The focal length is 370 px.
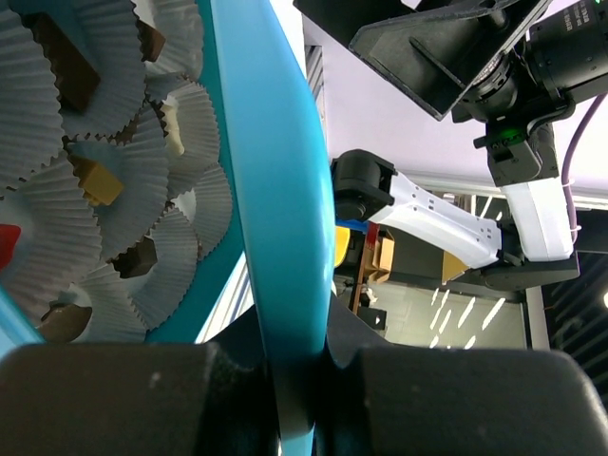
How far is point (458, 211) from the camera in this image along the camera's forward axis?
20.07 inches

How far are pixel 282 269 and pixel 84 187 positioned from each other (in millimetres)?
147

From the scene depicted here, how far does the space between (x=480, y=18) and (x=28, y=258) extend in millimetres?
259

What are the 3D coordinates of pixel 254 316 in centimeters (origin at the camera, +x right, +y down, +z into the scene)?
(-1.3, 2.2, 9.5)

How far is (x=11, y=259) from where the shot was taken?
147 millimetres

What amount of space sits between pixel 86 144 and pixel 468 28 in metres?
0.216

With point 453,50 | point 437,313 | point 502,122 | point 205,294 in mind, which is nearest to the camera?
point 453,50

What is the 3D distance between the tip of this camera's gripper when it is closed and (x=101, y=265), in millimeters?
100

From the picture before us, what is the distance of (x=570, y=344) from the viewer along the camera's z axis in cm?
365.7

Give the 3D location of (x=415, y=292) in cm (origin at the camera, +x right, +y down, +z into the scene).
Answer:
(119.5, 67.0, 402.4)

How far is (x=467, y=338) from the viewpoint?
4019mm

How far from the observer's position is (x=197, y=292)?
0.256m

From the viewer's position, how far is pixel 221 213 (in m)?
0.291

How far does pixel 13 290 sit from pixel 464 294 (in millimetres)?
4441

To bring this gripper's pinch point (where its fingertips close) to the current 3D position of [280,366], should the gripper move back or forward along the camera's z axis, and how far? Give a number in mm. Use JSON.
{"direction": "back", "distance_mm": 74}

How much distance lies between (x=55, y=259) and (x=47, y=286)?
1.2cm

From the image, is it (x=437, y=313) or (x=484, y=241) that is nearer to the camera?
(x=484, y=241)

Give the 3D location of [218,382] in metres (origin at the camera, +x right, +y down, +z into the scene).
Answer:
(-0.009, 0.015, 0.038)

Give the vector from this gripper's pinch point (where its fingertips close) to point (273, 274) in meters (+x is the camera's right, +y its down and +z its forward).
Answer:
(-0.002, -0.010, -0.082)

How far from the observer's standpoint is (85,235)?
16.4cm

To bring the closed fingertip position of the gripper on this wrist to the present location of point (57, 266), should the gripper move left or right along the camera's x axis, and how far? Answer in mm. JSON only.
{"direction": "left", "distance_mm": 103}

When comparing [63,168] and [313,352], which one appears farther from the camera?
[63,168]

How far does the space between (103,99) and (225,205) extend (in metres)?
0.132

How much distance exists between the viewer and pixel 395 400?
3.1cm

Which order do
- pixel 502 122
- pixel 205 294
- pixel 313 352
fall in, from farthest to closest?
pixel 502 122
pixel 205 294
pixel 313 352

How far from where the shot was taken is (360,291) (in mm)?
3204
